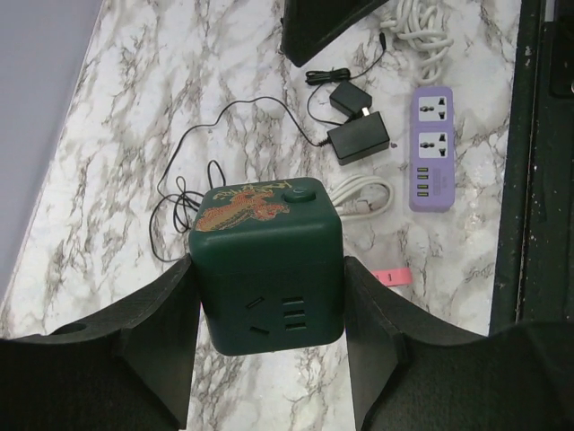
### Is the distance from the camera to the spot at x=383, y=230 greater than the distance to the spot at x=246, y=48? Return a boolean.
False

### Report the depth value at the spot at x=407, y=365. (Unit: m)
Roughly 0.063 meters

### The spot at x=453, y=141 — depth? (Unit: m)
Roughly 0.433 meters

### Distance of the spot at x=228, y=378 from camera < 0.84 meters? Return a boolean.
True

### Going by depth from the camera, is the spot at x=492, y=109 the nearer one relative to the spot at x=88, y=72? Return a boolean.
True

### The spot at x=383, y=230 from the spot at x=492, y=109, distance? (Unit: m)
Roughly 0.215 meters

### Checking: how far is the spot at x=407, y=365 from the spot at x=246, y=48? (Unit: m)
Roughly 0.595 meters

